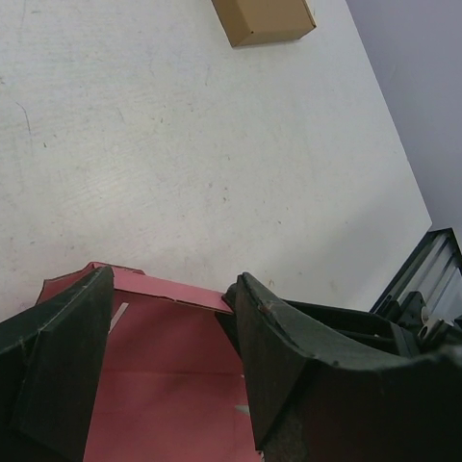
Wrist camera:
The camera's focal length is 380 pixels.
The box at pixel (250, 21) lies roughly 304 millimeters from the fingertips.
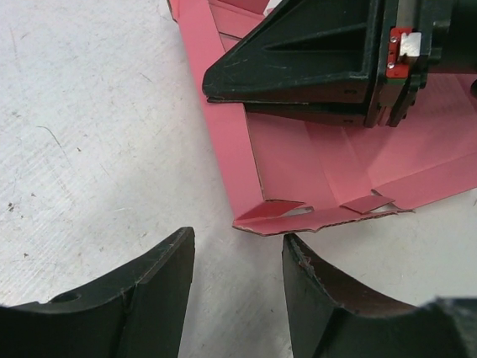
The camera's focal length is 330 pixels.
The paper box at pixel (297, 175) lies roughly 56 millimeters from the fingertips.
